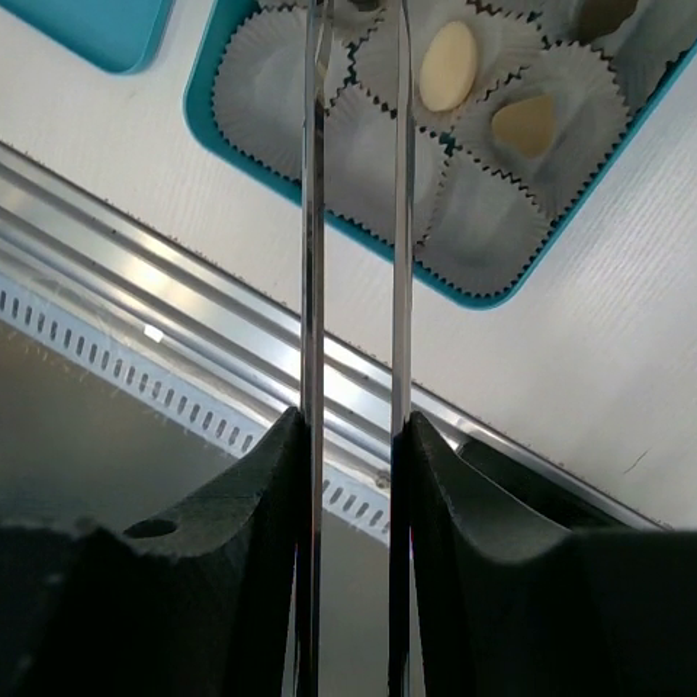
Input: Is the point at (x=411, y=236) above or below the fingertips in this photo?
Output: above
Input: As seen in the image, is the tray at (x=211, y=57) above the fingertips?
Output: yep
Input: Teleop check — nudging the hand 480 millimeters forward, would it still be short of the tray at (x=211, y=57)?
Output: nope
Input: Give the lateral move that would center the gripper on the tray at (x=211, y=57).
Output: left 7.2 centimeters
